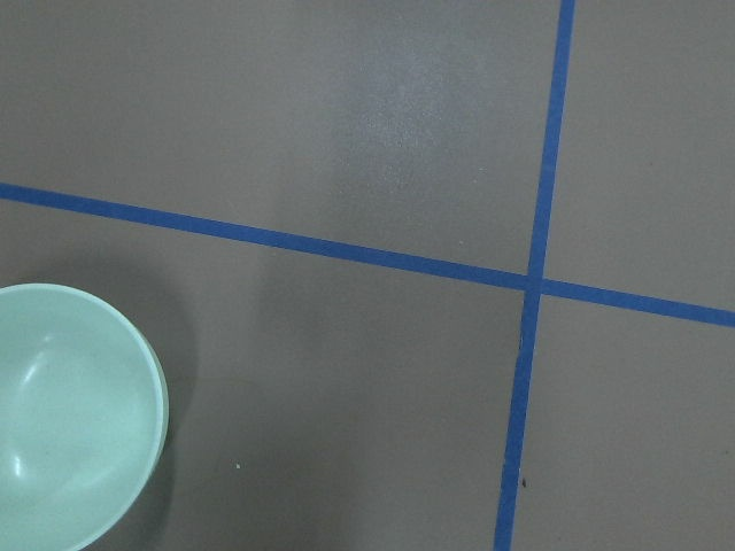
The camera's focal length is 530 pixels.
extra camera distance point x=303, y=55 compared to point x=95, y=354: 5 centimetres.
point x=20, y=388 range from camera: 30 centimetres.
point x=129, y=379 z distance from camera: 30 centimetres.
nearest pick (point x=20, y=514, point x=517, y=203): Point x=20, y=514.
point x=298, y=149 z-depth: 35 centimetres.
